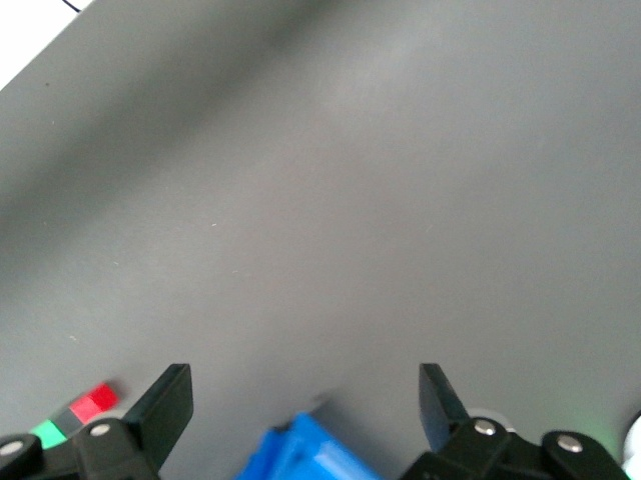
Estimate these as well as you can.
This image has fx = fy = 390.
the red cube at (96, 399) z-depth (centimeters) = 55
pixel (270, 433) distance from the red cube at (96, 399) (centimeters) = 25
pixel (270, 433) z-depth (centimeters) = 57
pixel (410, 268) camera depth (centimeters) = 54
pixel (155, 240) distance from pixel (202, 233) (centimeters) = 7
